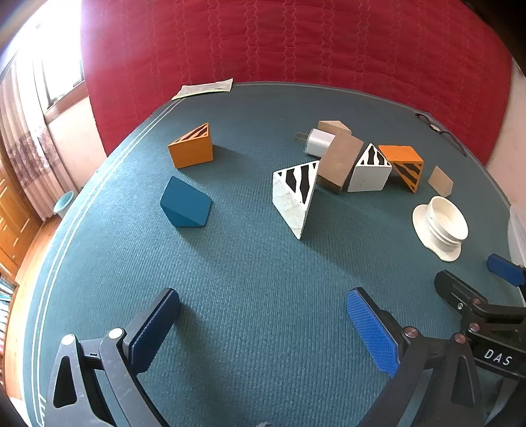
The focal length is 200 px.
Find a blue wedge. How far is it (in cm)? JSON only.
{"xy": [186, 207], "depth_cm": 13.5}
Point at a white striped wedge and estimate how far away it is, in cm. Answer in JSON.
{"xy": [296, 197], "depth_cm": 12.0}
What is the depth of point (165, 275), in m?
0.119
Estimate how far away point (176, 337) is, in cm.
9.5
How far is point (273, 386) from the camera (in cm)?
8.0
